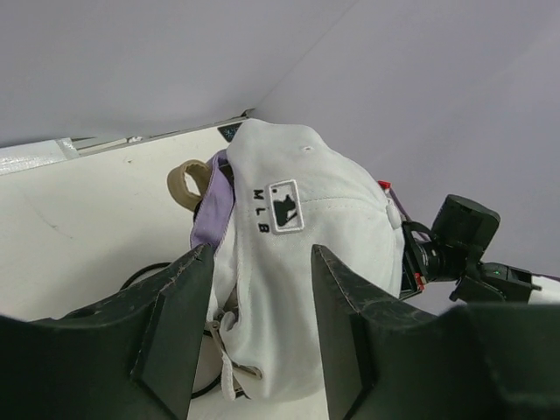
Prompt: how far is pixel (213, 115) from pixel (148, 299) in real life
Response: About 0.581 metres

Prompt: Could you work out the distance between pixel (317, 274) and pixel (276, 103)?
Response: About 0.646 metres

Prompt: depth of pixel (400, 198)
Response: About 0.673 metres

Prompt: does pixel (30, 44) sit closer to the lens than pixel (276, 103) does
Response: Yes

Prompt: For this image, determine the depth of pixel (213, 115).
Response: About 0.626 metres

